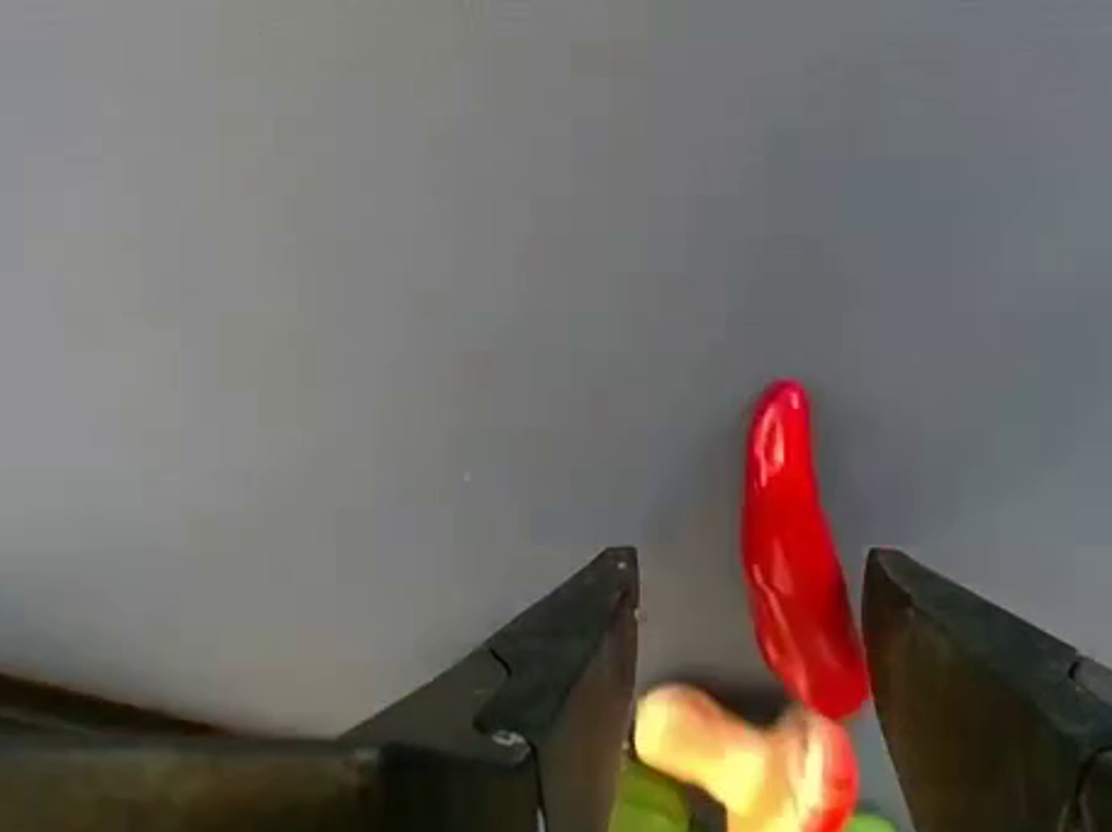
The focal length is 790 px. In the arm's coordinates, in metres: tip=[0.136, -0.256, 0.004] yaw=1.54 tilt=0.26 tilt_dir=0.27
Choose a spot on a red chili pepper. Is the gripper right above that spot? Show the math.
Red chili pepper: pixel (801, 611)
Where the gripper would land: (717, 534)
Offset right in the image ≈ 0.010 m
Offset up in the image ≈ -0.001 m
Image right, in the arm's axes = (cos(yaw), sin(yaw)) = (cos(1.54), sin(1.54)) = (0.031, 1.000)
Image up, in the arm's axes = (-sin(yaw), cos(yaw)) = (-1.000, 0.031)
Move = offset right × image right + offset up × image up = 0.010 × (0.031, 1.000) + (-0.001) × (-1.000, 0.031) = (0.001, 0.010) m
Goal = tip + move = (0.136, -0.256) + (0.001, 0.010) = (0.137, -0.246) m
Length of the move = √(0.001² + 0.010²) = 0.010 m
Lined up (within 0.02 m)? 0.010 < 0.02, so yes
